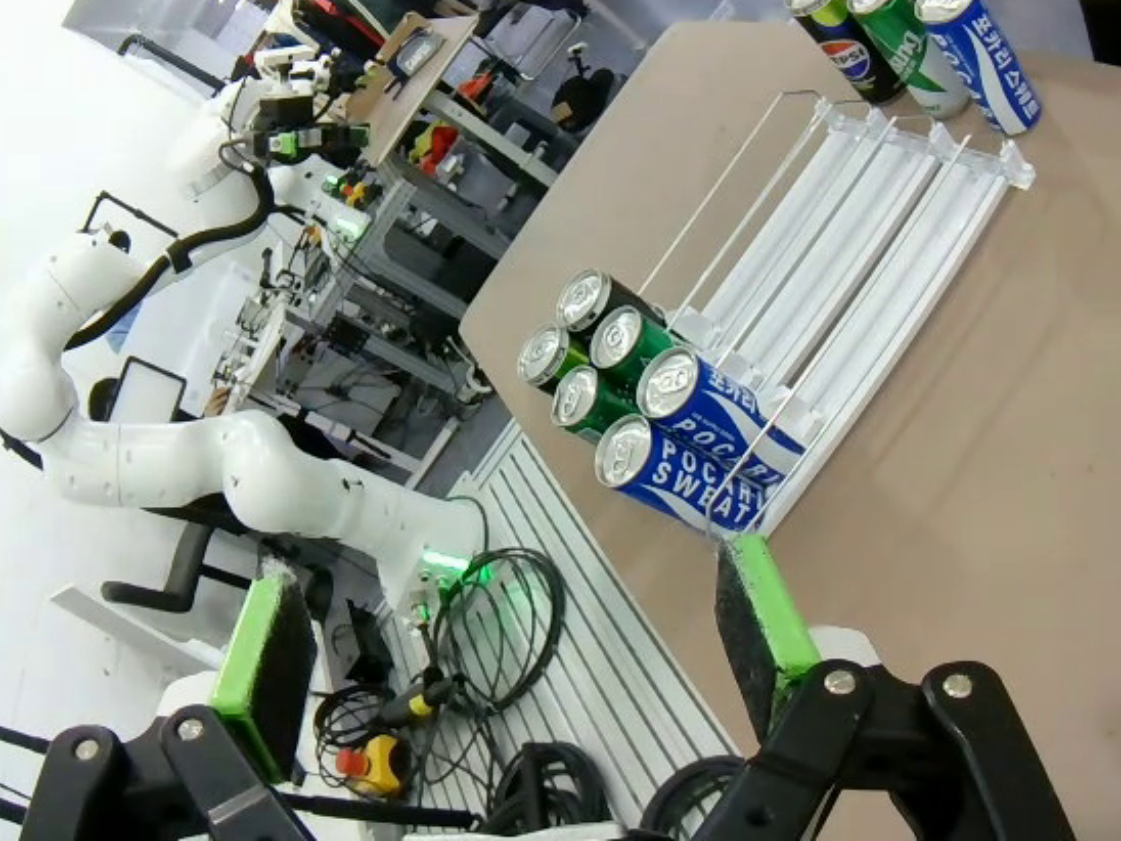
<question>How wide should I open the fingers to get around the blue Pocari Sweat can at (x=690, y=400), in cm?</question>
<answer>5.2 cm</answer>
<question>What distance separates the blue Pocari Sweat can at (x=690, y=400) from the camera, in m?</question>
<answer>0.468 m</answer>
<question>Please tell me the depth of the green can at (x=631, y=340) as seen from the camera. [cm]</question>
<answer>53.9 cm</answer>
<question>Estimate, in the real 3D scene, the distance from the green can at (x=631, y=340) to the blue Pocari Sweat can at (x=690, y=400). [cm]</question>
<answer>8.8 cm</answer>
